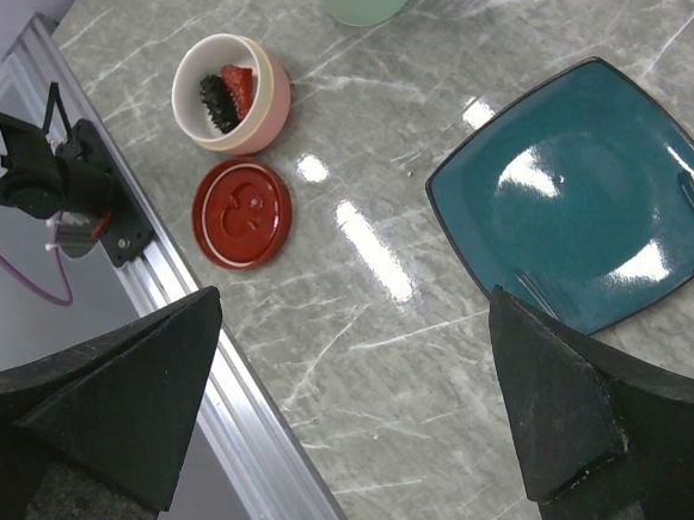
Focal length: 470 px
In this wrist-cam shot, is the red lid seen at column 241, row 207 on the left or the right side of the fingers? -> left
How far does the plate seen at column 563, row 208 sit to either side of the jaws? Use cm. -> right: 15.7
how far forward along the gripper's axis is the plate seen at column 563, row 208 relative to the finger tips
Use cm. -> 17.5
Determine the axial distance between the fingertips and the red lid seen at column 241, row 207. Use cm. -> 26.7
